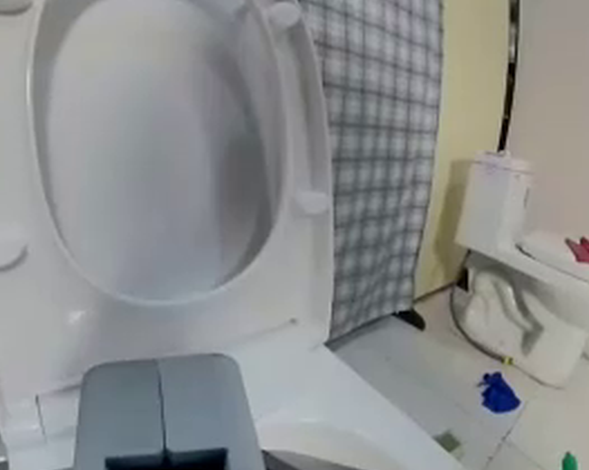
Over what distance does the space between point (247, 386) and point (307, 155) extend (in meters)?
0.243

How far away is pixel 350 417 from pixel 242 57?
14.58 inches

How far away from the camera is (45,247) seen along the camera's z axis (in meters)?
0.191

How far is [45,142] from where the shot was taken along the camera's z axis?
22.1cm

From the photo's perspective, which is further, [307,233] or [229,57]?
[307,233]

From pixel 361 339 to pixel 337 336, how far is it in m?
0.155

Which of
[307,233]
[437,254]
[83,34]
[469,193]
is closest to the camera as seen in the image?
[83,34]

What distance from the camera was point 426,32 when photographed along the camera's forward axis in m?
0.978

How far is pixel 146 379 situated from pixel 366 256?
981mm

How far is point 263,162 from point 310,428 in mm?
267

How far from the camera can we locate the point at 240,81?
33.3 centimetres

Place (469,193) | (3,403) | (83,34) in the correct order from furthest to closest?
1. (469,193)
2. (83,34)
3. (3,403)

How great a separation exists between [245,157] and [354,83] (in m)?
0.555

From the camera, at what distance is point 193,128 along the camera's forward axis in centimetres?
32.2

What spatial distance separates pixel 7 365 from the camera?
0.593 feet

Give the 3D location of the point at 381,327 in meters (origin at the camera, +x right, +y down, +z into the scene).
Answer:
(0.330, 0.331, 1.276)

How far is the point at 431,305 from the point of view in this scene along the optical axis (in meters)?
1.489

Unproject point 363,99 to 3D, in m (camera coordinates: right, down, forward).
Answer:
(0.175, -0.319, 0.835)

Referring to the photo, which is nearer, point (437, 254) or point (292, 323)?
point (292, 323)

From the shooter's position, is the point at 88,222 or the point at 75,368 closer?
the point at 75,368

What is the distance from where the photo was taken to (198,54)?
0.314 metres

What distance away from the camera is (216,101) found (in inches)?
13.12

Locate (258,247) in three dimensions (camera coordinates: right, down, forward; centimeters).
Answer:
(-3.5, 1.2, 34.5)
